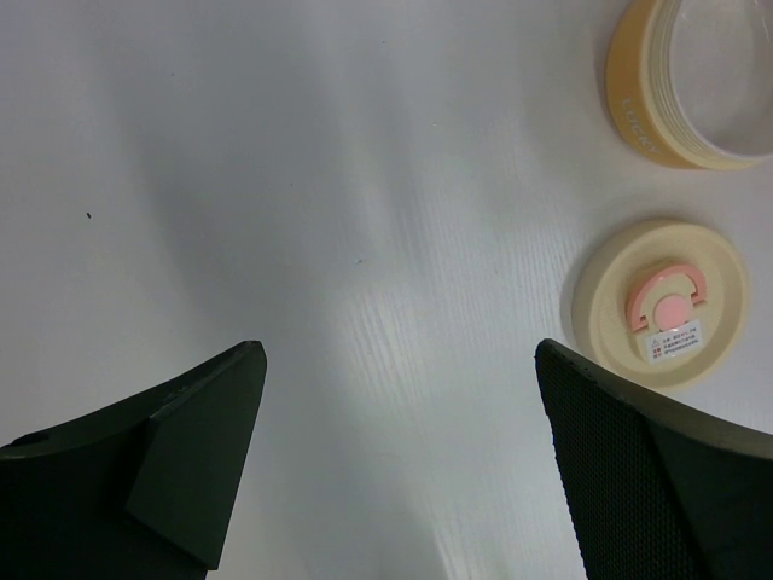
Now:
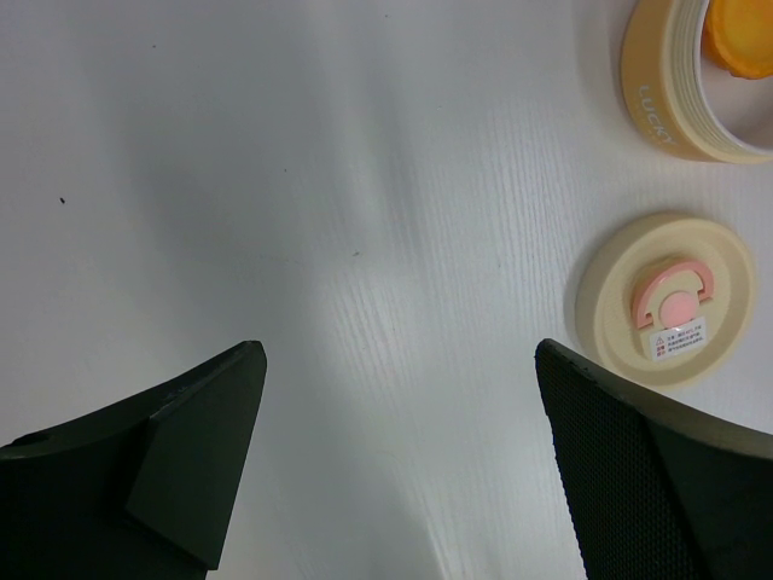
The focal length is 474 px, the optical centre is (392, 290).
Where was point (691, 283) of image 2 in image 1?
[684, 286]
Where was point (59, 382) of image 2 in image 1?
[79, 386]
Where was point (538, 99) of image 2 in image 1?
[529, 113]
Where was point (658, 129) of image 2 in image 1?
[644, 139]
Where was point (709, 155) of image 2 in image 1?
[693, 163]
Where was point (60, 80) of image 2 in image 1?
[86, 104]
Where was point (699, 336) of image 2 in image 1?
[695, 338]
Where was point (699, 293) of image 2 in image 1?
[693, 296]
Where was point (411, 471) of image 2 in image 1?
[415, 474]
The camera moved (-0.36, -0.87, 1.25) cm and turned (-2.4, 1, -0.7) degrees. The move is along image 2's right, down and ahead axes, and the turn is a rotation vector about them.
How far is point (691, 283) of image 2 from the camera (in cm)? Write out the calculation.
Match in image 1: (684, 286)
Lens distortion: small
With the camera's turn undone = (684, 286) rotated by (2.4, -1, 0.7) degrees = (673, 270)
Shift in x = 673 - 691 = -18 px
Pixels from centre = 673 - 392 = 281 px
Depth = (focal length × move right - pixels from centre × move ahead) / shift = (474 × (-0.36) - 281 × 1.25) / (-18) = (-170.64 - 351.25) / (-18) = -521.89 / (-18) = 29.0 cm
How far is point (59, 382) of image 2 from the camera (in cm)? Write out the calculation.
Match in image 1: (79, 386)
Lens distortion: small
With the camera's turn undone = (79, 386) rotated by (2.4, -1, 0.7) degrees = (68, 363)
Shift in y = 363 - 382 = -19 px
Pixels from centre = 363 - 290 = 73 px
Depth = (focal length × move down - pixels from centre × move ahead) / shift = (474 × (-0.87) - 73 × 1.25) / (-19) = (-412.38 - 91.25) / (-19) = -503.63 / (-19) = 26.5 cm
